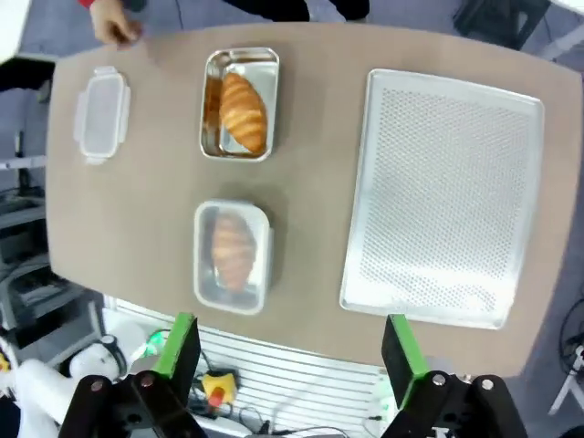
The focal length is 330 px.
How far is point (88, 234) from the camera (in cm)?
69.6
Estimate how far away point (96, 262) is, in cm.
70.5
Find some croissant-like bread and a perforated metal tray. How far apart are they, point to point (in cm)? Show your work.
Croissant-like bread: pixel (242, 109), depth ≈ 50.3 cm
Perforated metal tray: pixel (451, 154), depth ≈ 48.0 cm
Difference in the image plane ≈ 34.1 cm
Depth difference = 50.3 - 48.0 = 2.3 cm
Distance = √(difference in the image plane² + depth difference²) = √(34.1² + 2.3²) = 34.2 cm
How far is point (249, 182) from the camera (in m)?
0.572
